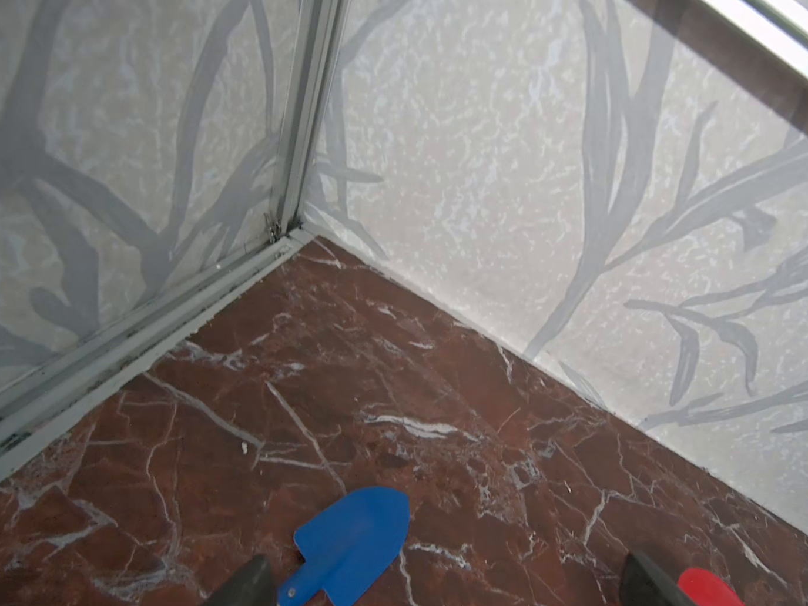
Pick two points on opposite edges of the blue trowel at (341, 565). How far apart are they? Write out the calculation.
Real size ≈ 6.2 cm
Edge pixels: (302, 526), (366, 589)
Size in pixels = √((366 - 302)² + (589 - 526)²) = 90 px
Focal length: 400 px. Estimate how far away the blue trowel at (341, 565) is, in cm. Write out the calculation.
Depth = focal length × real size / size in pixels = 400 × 6.2 / 90 = 27.6 cm
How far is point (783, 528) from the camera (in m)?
0.575
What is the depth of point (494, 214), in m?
0.495
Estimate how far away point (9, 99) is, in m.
0.226
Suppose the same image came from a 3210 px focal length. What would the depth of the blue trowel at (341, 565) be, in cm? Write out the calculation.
Depth = focal length × real size / size in pixels = 3210 × 6.2 / 90 = 221.1 cm
